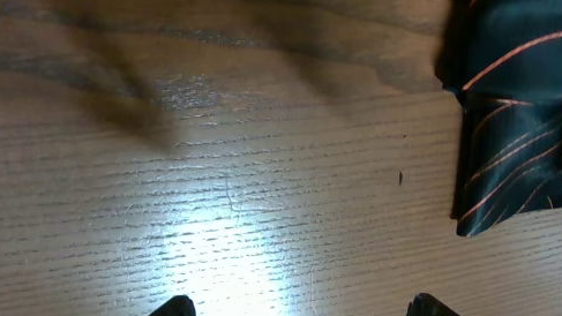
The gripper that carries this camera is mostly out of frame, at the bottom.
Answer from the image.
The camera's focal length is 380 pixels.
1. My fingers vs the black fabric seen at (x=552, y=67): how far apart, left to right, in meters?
Right by 0.086 m.
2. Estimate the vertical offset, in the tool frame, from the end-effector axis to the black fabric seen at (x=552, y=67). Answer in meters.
Up by 0.051 m.
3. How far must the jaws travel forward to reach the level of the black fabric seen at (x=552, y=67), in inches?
Around 2.4 in.
